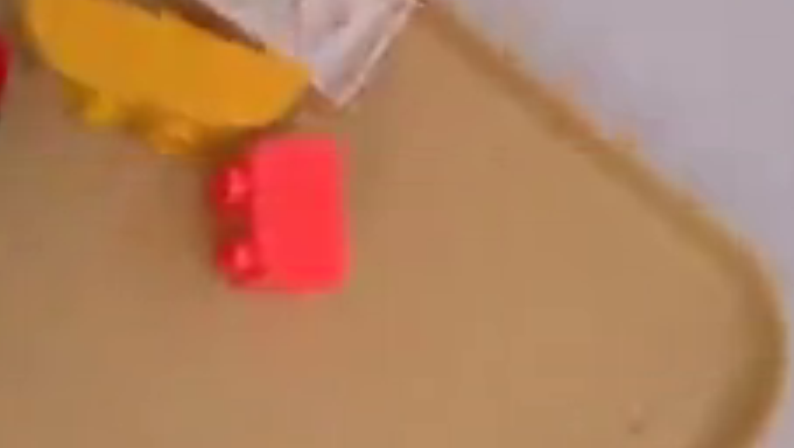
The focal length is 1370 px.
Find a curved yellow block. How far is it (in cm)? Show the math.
Location: (141, 68)
Edges: (30, 30), (273, 121)
Size in pixels = sqrt((273 - 30)**2 + (121 - 30)**2) = 259 px
Real size ~ 5.6 cm
Distance from the camera = focal length * real size / size in pixels = 1370 * 5.6 / 259 = 29.6 cm
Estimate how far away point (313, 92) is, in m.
0.327
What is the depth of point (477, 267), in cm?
33.4
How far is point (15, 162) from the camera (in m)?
0.317
